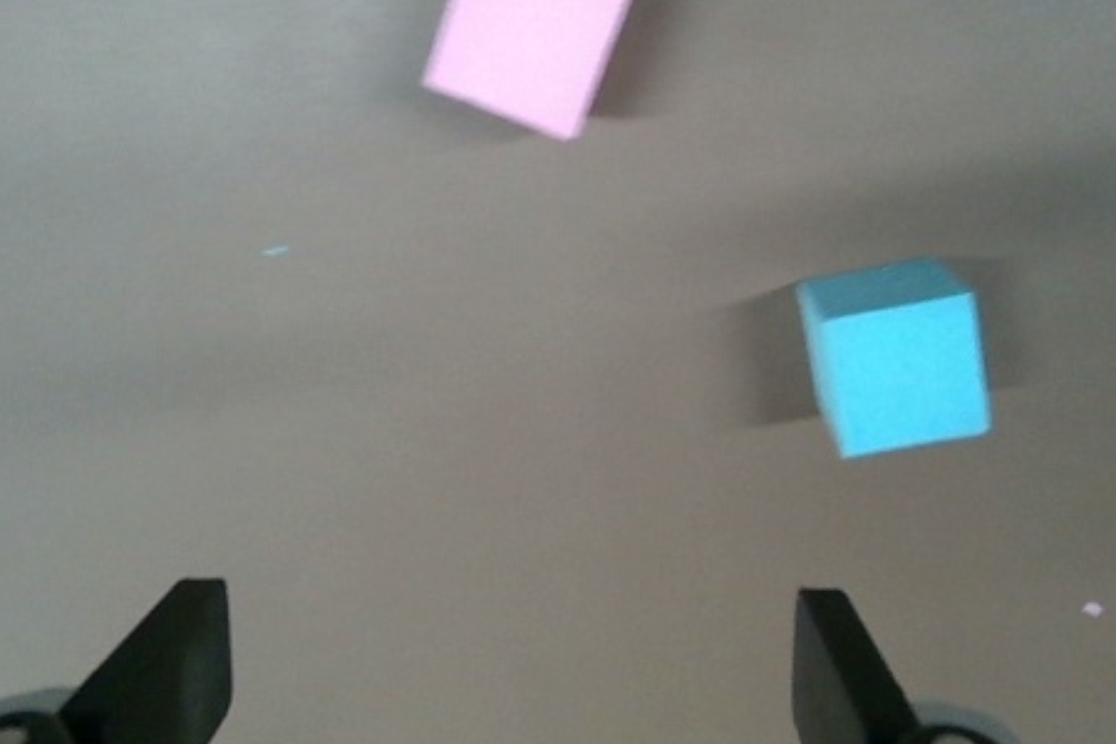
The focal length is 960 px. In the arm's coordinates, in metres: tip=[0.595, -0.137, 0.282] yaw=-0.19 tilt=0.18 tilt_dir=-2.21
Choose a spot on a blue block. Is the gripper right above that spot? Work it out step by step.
Blue block: at (894, 331)
Going straight down, the gripper lands at: (598, 255)
Error right in the image: about 0.119 m
Error up in the image: about -0.017 m
Image right, in the arm's axes = (cos(yaw), sin(yaw)) = (cos(-0.19), sin(-0.19)) = (0.982, -0.189)
Image up, in the arm's axes = (-sin(yaw), cos(yaw)) = (0.189, 0.982)
Move = error right * image right + error up * image up = 0.119 * (0.982, -0.189) + (-0.017) * (0.189, 0.982) = (0.114, -0.039) m
New position = tip + move = (0.595, -0.137) + (0.114, -0.039) = (0.709, -0.176) m
Distance to move = sqrt(0.114^2 + (-0.039)^2) = 0.120 m
Lined up (within 0.02 m)? 0.120 >= 0.02, so no
